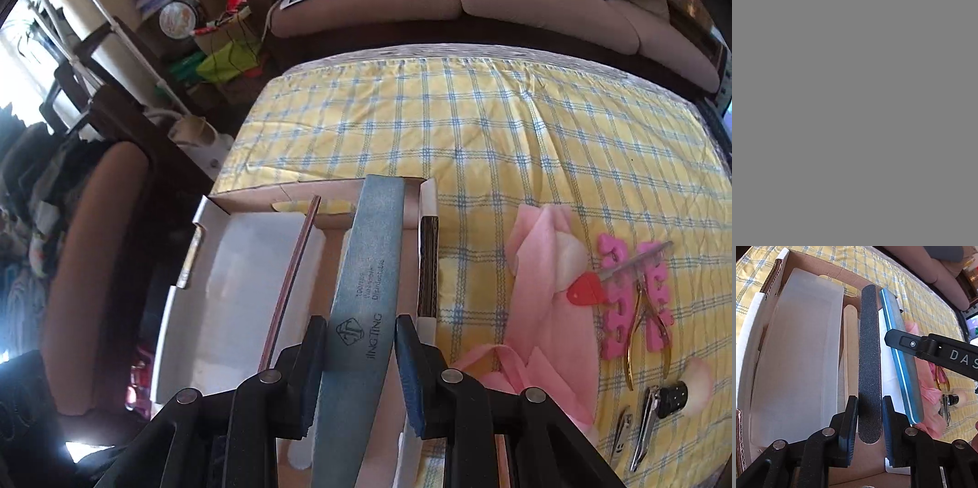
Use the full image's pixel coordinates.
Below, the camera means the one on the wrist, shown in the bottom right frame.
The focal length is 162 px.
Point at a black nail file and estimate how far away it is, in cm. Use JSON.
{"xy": [869, 354], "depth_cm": 13.8}
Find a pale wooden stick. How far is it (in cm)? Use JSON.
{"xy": [849, 338], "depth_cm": 20.4}
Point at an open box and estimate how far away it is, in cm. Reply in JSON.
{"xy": [739, 359], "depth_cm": 7.7}
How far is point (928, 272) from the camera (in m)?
0.957
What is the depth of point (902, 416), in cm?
9.5
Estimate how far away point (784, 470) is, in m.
0.052
